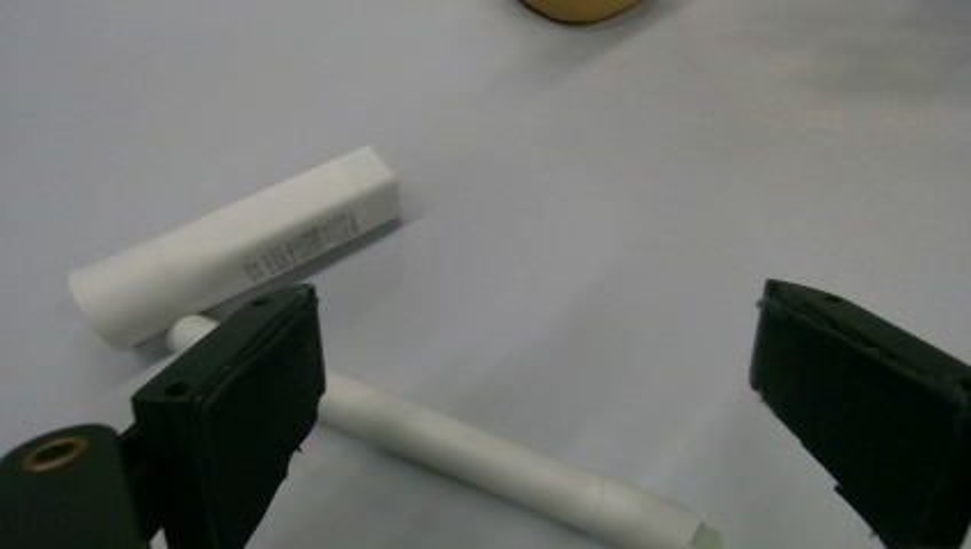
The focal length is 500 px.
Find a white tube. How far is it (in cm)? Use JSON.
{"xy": [198, 266], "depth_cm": 13.3}
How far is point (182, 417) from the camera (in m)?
0.06
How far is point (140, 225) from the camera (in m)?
0.17
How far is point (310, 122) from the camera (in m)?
0.19
